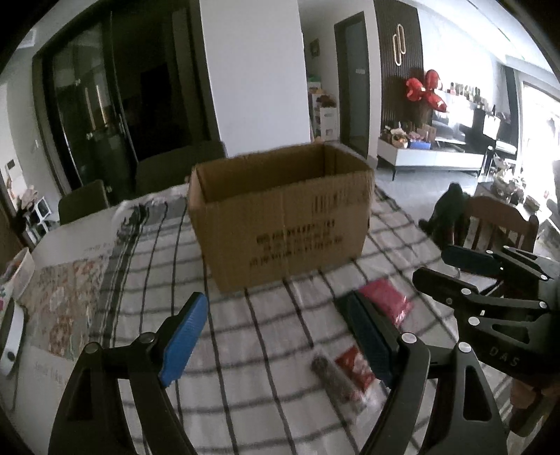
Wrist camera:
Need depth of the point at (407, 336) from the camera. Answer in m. 0.067 m.
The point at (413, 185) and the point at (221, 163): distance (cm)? 233.3 cm.
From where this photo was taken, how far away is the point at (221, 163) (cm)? 31.9 cm.
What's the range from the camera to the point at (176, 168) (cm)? 66.1 cm.
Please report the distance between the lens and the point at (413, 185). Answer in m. 1.969 m.
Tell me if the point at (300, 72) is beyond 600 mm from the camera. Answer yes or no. Yes.
